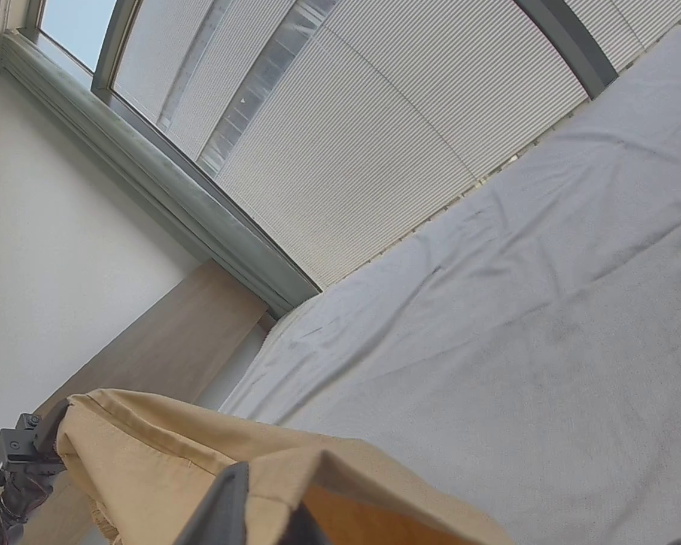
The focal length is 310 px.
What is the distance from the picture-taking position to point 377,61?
1.03 m

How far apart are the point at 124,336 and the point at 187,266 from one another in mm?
545

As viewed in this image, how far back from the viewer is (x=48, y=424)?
0.20 metres

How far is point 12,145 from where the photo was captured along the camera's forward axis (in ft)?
3.21

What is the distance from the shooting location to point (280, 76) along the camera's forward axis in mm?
1122

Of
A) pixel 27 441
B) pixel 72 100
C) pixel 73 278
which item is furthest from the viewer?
pixel 72 100

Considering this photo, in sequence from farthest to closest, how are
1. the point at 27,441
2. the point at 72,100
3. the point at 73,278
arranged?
the point at 72,100
the point at 73,278
the point at 27,441

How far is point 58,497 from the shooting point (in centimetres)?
51.4

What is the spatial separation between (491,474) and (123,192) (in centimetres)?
179.7

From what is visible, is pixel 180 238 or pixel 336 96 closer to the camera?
pixel 336 96

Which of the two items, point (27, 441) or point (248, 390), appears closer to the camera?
point (27, 441)

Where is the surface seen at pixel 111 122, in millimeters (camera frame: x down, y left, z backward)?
(-768, 1045, -1148)

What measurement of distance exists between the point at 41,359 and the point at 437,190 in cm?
159.4

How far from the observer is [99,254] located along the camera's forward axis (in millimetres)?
1099

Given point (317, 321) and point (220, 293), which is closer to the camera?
point (317, 321)

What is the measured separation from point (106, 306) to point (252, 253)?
2.238 feet

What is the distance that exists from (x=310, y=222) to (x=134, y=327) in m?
0.89

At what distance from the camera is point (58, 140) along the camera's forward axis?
1.20m

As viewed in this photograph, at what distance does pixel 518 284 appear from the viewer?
494 millimetres

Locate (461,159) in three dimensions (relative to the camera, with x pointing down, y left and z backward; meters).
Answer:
(-0.406, -0.450, -1.115)

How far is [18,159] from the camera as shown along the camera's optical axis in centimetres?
97.6

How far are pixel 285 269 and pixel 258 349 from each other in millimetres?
423

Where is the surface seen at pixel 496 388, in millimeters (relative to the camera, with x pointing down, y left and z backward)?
(136, -201, -368)
